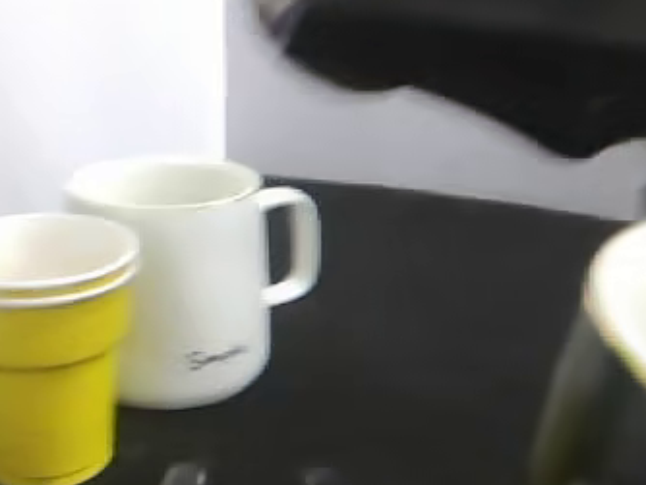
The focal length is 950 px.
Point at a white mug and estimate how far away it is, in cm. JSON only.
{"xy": [196, 350], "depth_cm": 39.6}
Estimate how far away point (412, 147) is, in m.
0.724
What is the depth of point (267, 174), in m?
0.787
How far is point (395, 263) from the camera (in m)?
0.565
